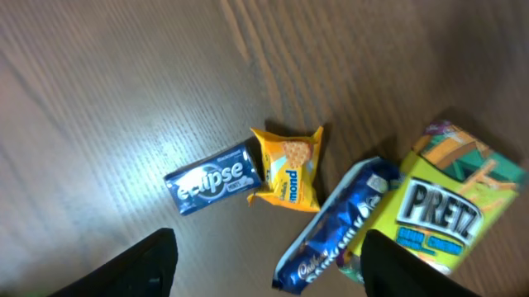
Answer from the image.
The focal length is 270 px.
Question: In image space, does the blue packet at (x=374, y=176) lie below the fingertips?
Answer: no

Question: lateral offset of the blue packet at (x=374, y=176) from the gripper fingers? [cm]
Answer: right: 8.7 centimetres

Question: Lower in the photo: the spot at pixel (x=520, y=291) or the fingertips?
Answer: the spot at pixel (x=520, y=291)

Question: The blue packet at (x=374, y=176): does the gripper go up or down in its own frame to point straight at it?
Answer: down

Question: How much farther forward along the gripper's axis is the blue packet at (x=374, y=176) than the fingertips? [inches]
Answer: about 4.4 inches

